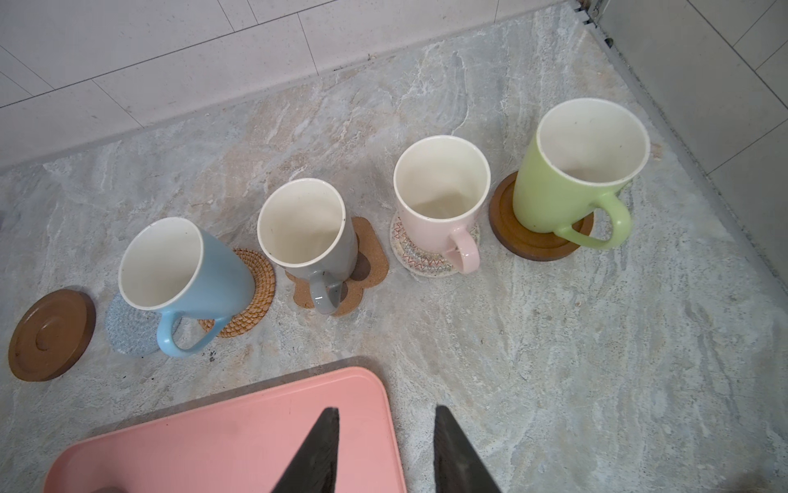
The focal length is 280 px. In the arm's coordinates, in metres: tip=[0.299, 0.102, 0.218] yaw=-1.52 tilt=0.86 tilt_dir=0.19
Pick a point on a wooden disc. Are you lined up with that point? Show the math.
Wooden disc: pixel (540, 247)
Spot straight below the gripper: (416, 395)
Gap right in the picture ≈ 0.143 m
Gap up in the picture ≈ 0.143 m
Picture right, in the arm's axes = (cos(yaw), sin(yaw)) = (cos(-1.52), sin(-1.52)) = (0.051, -0.999)
Picture up, in the arm's axes = (-sin(yaw), cos(yaw)) = (0.999, 0.051)
Move = gap right × picture right + gap up × picture up = 0.143 × (0.051, -0.999) + 0.143 × (0.999, 0.051) = (0.150, -0.136) m
New position = tip + move = (0.299, 0.102) + (0.150, -0.136) = (0.449, -0.034) m
Distance to move = √(0.150² + (-0.136)²) = 0.202 m
Lined up (within 0.02 m)? 0.202 ≥ 0.02, so no
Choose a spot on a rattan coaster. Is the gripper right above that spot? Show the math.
Rattan coaster: pixel (244, 321)
Spot straight below the gripper: (416, 395)
Gap right in the picture ≈ -0.202 m
Gap up in the picture ≈ 0.074 m
Picture right, in the arm's axes = (cos(yaw), sin(yaw)) = (cos(-1.52), sin(-1.52)) = (0.051, -0.999)
Picture up, in the arm's axes = (-sin(yaw), cos(yaw)) = (0.999, 0.051)
Move = gap right × picture right + gap up × picture up = -0.202 × (0.051, -0.999) + 0.074 × (0.999, 0.051) = (0.064, 0.206) m
New position = tip + move = (0.299, 0.102) + (0.064, 0.206) = (0.363, 0.308) m
Distance to move = √(0.064² + 0.206²) = 0.216 m
Lined up (within 0.02 m)? 0.216 ≥ 0.02, so no
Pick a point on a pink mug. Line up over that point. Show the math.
Pink mug: pixel (441, 170)
Spot straight below the gripper: (416, 395)
Gap right in the picture ≈ 0.038 m
Gap up in the picture ≈ 0.192 m
Picture right, in the arm's axes = (cos(yaw), sin(yaw)) = (cos(-1.52), sin(-1.52)) = (0.051, -0.999)
Picture up, in the arm's axes = (-sin(yaw), cos(yaw)) = (0.999, 0.051)
Move = gap right × picture right + gap up × picture up = 0.038 × (0.051, -0.999) + 0.192 × (0.999, 0.051) = (0.194, -0.028) m
New position = tip + move = (0.299, 0.102) + (0.194, -0.028) = (0.493, 0.074) m
Distance to move = √(0.194² + (-0.028)²) = 0.196 m
Lined up already (within 0.02 m)? 0.196 ≥ 0.02, so no
